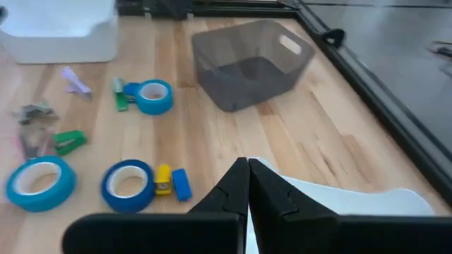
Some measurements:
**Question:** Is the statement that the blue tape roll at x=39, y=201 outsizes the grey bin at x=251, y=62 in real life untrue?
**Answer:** Yes.

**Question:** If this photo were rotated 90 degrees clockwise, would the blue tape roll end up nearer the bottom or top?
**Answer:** Top.

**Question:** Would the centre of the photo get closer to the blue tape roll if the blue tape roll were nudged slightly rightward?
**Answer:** Yes.

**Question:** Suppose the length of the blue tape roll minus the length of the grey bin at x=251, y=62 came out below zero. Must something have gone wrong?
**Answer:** No.

